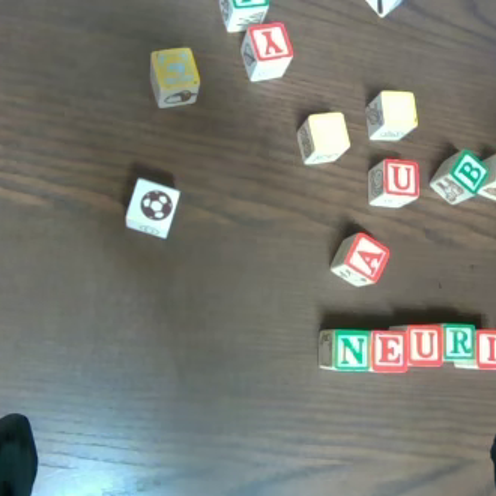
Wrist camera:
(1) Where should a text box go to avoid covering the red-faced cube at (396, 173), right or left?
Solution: Left.
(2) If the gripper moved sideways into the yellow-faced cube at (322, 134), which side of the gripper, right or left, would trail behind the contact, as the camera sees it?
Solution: Left.
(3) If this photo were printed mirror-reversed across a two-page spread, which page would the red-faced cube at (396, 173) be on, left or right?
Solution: Left.
